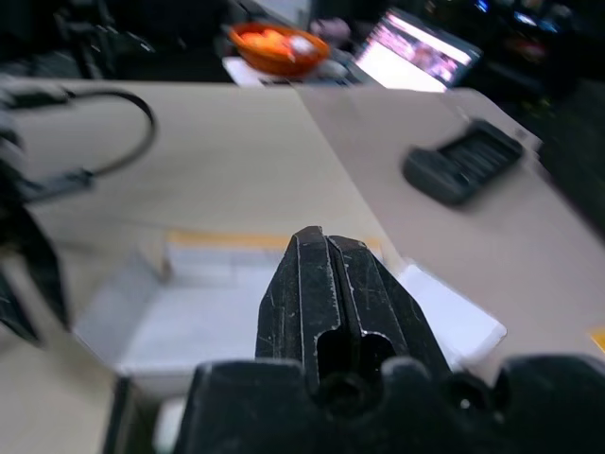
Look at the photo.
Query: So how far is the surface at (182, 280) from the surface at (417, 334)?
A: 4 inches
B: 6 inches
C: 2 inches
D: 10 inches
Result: D
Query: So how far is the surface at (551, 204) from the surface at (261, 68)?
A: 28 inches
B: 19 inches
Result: A
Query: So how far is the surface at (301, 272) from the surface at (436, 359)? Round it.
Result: 1 inch
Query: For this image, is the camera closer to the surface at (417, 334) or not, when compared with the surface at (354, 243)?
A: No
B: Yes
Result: B
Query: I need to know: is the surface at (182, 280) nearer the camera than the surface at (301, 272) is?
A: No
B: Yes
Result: A
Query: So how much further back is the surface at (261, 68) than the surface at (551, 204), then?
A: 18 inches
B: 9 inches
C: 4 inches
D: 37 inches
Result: A
